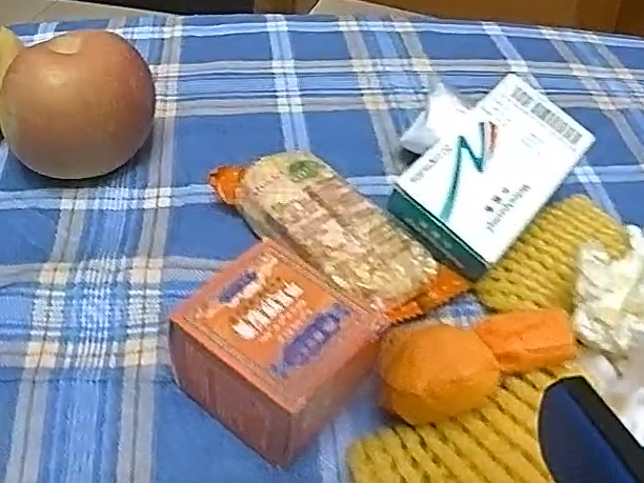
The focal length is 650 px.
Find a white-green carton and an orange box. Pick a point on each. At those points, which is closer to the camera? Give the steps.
White-green carton: at (491, 166), depth ≈ 24.6 cm
Orange box: at (270, 345), depth ≈ 17.8 cm
Depths: 17.8 < 24.6
Closer: orange box
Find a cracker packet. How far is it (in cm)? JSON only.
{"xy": [334, 224], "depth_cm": 24.8}
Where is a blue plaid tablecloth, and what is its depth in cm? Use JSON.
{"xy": [71, 298], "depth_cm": 23.9}
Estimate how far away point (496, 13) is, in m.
1.514
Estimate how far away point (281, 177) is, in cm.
26.7
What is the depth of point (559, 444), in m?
0.098
